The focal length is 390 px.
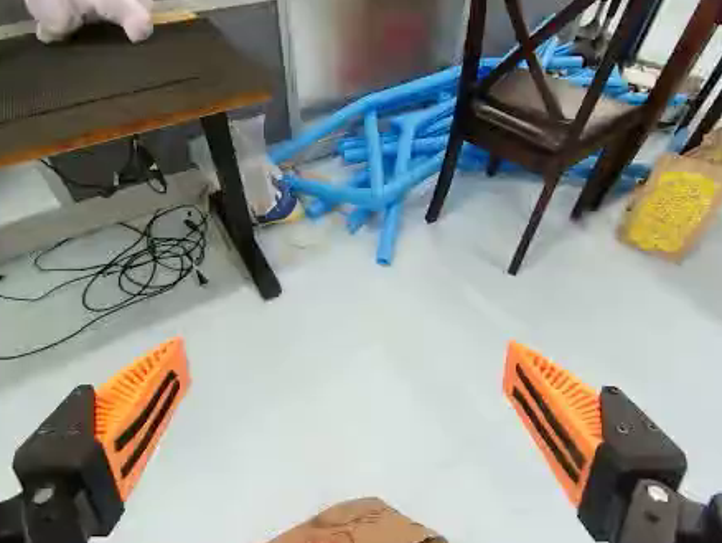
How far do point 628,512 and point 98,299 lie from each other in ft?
4.64

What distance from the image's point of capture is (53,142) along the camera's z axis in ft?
2.07

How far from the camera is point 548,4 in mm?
1843

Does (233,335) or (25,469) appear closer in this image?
(25,469)

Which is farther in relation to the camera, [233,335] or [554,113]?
[233,335]

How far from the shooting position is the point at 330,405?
1.00 meters

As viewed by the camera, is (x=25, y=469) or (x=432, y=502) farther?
(x=432, y=502)

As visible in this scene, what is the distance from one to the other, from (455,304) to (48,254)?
138.9 centimetres

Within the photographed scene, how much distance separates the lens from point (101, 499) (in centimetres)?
11.3

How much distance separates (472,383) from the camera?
1.05 metres

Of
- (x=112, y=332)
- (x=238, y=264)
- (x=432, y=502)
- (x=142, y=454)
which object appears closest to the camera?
(x=142, y=454)

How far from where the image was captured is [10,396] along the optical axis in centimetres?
98.2

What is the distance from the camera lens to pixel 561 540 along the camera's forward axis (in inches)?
32.45

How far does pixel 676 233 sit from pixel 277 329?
4.400 feet

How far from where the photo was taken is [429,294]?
1252 mm

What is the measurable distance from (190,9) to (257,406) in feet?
3.75

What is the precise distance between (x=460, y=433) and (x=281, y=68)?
51.24 inches

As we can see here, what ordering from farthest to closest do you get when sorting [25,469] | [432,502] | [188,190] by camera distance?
[188,190] > [432,502] > [25,469]

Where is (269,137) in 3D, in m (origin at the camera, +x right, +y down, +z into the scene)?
(-0.367, -0.532, 1.552)

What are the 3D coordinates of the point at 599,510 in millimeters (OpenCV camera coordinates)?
(70, 70, 117)

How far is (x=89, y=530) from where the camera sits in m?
0.11

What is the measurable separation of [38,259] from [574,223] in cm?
192.2

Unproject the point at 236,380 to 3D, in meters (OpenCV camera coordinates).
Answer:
(-0.333, 0.290, 1.039)
